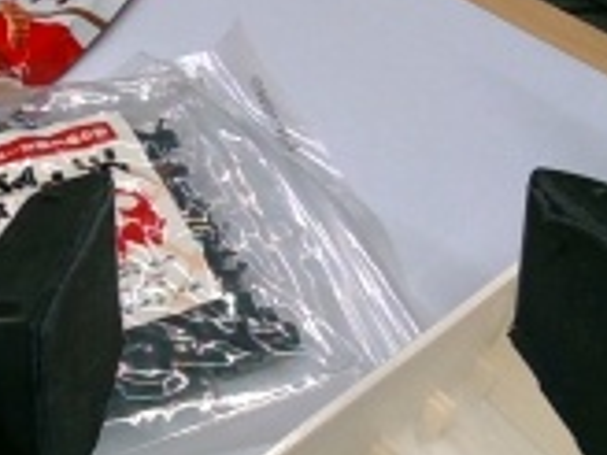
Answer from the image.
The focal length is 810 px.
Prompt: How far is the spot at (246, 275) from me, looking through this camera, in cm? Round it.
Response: 28

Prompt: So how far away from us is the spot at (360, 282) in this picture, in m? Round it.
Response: 0.29

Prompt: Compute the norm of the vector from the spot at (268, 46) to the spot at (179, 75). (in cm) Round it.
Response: 7

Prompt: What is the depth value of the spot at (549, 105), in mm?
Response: 399

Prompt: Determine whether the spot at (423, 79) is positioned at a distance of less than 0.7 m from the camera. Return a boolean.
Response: True

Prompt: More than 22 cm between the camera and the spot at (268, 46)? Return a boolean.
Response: True

